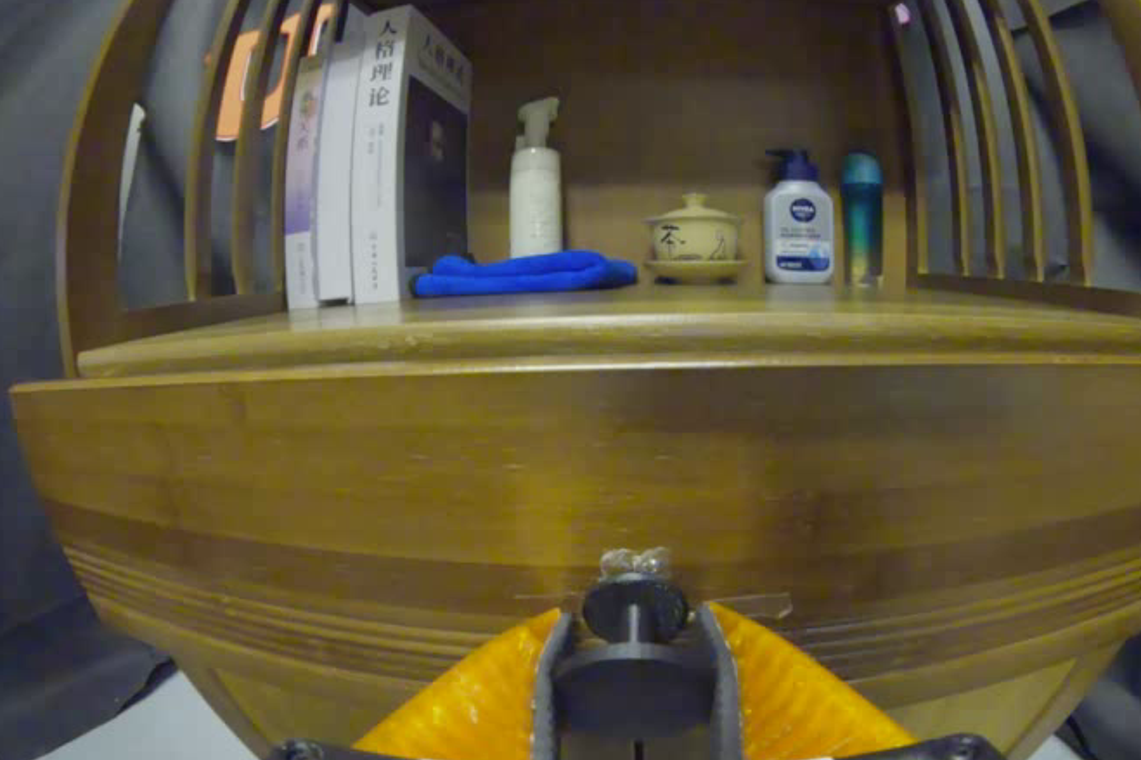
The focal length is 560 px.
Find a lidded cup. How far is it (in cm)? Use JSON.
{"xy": [695, 236], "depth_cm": 41.6}
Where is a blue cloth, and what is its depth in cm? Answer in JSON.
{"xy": [523, 274], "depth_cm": 36.1}
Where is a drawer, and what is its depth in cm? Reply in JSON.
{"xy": [627, 494], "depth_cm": 13.4}
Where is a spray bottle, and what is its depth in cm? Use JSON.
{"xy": [535, 184], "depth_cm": 43.1}
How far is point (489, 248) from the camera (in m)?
0.488
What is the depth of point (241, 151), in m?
0.270
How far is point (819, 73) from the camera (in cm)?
44.4
